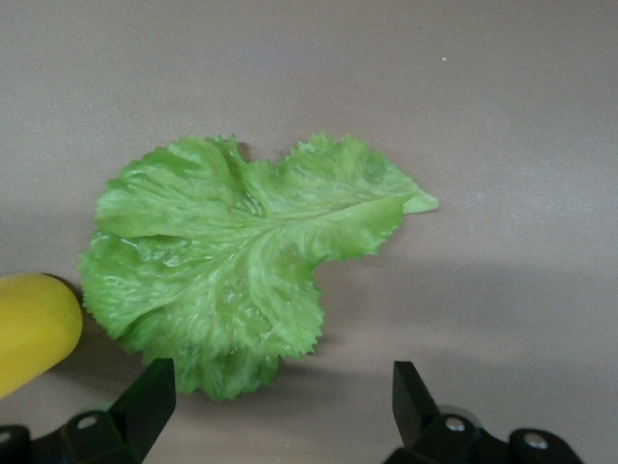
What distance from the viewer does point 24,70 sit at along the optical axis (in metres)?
0.180

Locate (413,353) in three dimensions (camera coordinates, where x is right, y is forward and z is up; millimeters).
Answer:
(53, 192, -62)

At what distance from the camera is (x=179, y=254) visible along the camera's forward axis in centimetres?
17.2

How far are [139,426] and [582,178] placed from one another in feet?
0.739

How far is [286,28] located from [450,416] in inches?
7.02

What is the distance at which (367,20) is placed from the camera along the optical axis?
7.18 inches

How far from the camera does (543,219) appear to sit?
190mm

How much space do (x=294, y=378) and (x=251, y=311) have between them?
0.044 meters

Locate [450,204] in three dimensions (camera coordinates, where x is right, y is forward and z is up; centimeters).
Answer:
(7.0, 18.8, 1.5)

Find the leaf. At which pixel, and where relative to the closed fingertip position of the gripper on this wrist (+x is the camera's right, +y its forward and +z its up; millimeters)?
(242, 272), offset (-21, 9, 42)

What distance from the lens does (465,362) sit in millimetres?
193

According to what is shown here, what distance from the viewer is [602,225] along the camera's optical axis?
0.625 ft

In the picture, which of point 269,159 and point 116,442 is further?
point 269,159

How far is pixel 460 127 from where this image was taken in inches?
7.33

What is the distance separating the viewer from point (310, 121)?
184 millimetres

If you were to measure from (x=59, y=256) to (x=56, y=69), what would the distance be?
0.302 ft

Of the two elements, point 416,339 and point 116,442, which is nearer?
point 116,442

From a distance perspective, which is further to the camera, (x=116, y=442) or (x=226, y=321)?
(x=226, y=321)
